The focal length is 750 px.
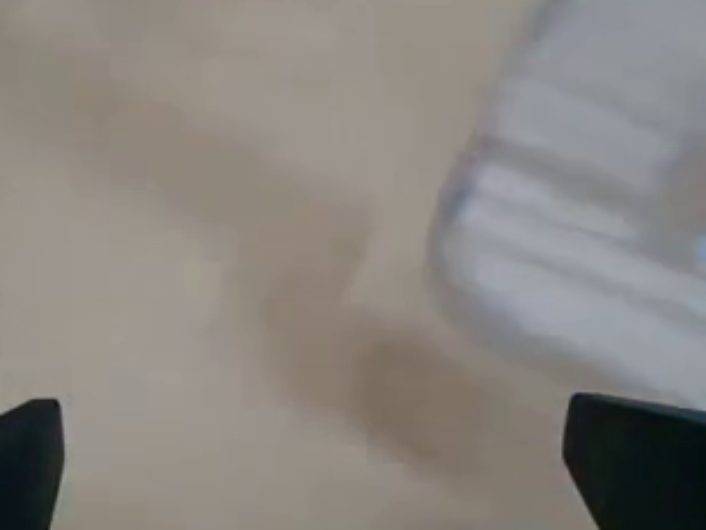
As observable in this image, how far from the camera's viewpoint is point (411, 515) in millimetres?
308

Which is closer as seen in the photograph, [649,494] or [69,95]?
[649,494]

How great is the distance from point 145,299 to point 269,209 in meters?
0.06

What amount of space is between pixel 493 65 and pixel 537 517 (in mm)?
183

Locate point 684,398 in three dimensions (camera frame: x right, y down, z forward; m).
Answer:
(0.130, 0.053, 0.311)

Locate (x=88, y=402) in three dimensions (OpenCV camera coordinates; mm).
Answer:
(-113, 59, 304)

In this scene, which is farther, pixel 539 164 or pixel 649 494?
pixel 539 164

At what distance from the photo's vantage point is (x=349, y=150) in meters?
0.31

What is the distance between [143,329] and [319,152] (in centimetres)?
10.4

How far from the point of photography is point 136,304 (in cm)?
30.5

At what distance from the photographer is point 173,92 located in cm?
30.5

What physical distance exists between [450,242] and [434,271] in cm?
1.4

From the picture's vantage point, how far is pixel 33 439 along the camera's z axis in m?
0.09

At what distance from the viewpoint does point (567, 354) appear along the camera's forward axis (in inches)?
12.20

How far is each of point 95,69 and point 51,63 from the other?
1.9 centimetres

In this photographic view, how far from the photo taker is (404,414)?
1.011 feet

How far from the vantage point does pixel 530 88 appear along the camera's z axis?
1.015 ft

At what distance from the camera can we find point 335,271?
12.10 inches

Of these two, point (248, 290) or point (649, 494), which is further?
point (248, 290)

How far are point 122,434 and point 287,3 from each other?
0.19 m

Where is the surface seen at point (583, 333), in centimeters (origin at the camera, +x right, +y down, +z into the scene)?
(9.1, 2.8, 31.0)
